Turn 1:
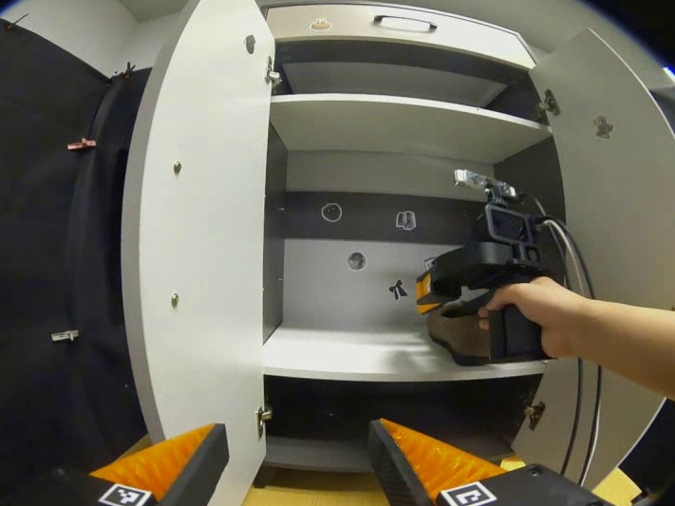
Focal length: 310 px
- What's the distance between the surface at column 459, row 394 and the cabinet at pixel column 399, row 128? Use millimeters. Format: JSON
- {"estimate_mm": 688}
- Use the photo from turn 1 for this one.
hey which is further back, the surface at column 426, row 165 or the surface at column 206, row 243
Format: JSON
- {"estimate": "surface at column 426, row 165"}
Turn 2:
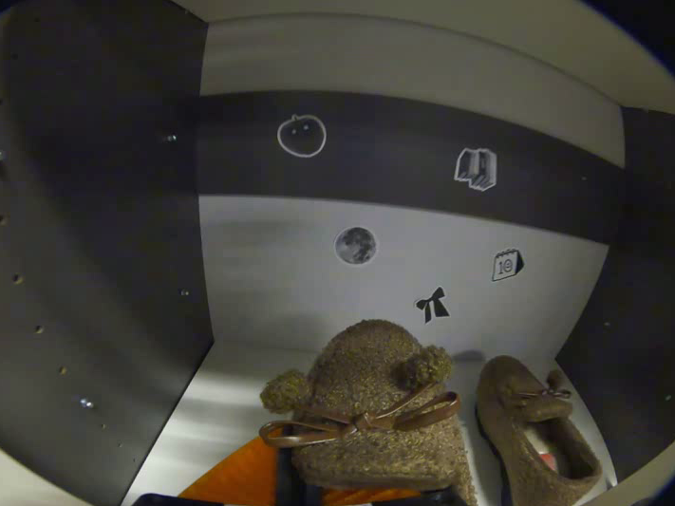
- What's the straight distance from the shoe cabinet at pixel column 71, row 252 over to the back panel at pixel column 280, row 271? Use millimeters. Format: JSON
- {"estimate_mm": 213}
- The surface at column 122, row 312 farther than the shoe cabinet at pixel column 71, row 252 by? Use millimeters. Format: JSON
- {"estimate_mm": 49}
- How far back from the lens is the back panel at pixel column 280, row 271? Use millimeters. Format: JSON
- {"estimate_mm": 311}
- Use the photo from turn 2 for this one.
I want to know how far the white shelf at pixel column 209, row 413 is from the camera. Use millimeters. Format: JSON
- {"estimate_mm": 237}
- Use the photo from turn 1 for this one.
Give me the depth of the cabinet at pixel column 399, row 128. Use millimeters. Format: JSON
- {"estimate_mm": 530}
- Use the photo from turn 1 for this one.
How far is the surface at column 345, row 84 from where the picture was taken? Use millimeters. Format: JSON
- {"estimate_mm": 610}
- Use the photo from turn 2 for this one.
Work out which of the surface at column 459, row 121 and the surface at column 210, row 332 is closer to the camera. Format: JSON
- {"estimate": "surface at column 459, row 121"}
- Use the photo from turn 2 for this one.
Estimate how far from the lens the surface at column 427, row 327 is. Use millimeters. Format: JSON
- {"estimate_mm": 333}
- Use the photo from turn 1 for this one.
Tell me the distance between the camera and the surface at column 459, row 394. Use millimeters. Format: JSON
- {"estimate_mm": 632}
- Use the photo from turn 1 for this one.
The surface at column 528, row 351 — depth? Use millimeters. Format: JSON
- {"estimate_mm": 229}
